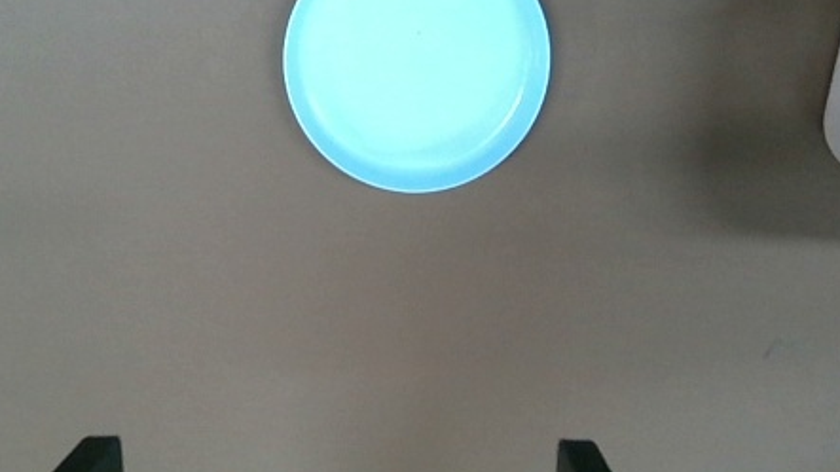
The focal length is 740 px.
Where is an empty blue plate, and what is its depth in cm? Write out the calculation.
Pixel: (418, 57)
Edges: (283, 58), (550, 58)
Span in the image = 550 - 283 = 267 px
Real span ≈ 18.7 cm
Depth = focal length × real span / span in the image = 740 × 18.7 / 267 = 51.8 cm
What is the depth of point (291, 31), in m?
0.510
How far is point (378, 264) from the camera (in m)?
0.581
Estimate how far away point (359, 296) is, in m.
0.591
